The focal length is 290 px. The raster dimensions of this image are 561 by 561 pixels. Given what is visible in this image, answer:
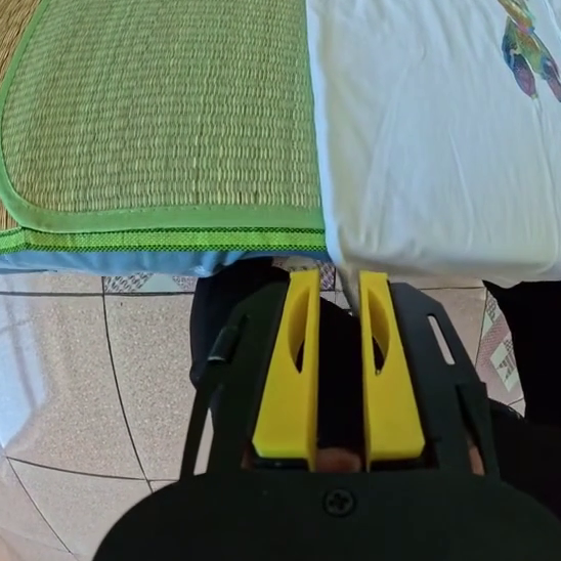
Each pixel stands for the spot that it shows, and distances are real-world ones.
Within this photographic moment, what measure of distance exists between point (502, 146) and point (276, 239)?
0.983ft

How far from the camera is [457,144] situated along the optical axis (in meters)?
0.247

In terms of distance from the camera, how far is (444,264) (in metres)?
0.266

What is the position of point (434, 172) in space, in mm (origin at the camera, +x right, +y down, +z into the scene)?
(149, -110, 245)

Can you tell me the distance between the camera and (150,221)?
218 mm

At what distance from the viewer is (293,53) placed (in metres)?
0.219

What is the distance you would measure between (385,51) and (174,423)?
120.7cm

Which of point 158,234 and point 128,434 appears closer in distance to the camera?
point 158,234

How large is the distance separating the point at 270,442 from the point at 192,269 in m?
0.253

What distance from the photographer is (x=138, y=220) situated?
0.709ft

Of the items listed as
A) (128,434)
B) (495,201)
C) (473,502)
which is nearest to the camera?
(473,502)

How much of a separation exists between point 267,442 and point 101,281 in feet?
3.304

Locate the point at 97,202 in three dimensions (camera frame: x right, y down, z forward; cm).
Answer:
(-15.2, -6.2, 20.9)

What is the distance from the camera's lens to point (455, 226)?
253 millimetres

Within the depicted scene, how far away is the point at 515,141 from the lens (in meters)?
0.261

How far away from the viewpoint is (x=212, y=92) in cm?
21.3

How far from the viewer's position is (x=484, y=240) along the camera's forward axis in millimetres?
261

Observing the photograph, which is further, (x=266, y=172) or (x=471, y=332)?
(x=471, y=332)

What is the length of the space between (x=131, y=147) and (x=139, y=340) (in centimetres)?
86.4

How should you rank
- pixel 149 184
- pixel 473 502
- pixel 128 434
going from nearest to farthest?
pixel 473 502 → pixel 149 184 → pixel 128 434

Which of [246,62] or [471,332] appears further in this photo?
[471,332]

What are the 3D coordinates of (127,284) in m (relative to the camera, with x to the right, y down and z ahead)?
(-0.509, 0.010, 0.894)

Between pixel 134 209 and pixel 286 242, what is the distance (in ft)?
0.415
